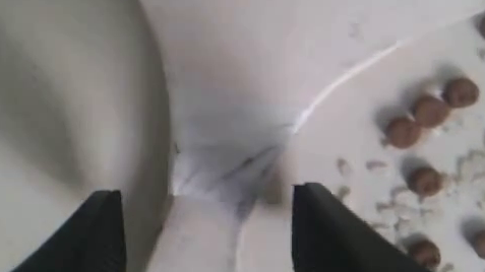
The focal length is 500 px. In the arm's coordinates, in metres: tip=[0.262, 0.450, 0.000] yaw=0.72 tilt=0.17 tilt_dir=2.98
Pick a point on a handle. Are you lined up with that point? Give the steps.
Handle: at (211, 116)
Spot straight below the gripper: (206, 221)
Offset right in the image ≈ 0.000 m
Offset up in the image ≈ 0.026 m
Image right, in the arm's axes = (cos(yaw), sin(yaw)) = (cos(0.72), sin(0.72)) = (0.752, 0.659)
Image up, in the arm's axes = (-sin(yaw), cos(yaw)) = (-0.659, 0.752)
Move = offset right * image right + offset up * image up = 0.000 * (0.752, 0.659) + 0.026 * (-0.659, 0.752) = (-0.017, 0.020) m
Goal = tip + move = (0.262, 0.450) + (-0.017, 0.020) = (0.245, 0.470) m
Length of the move = sqrt((-0.017)^2 + 0.020^2) = 0.026 m
Lined up (within 0.02 m)? 0.026 >= 0.02, so no
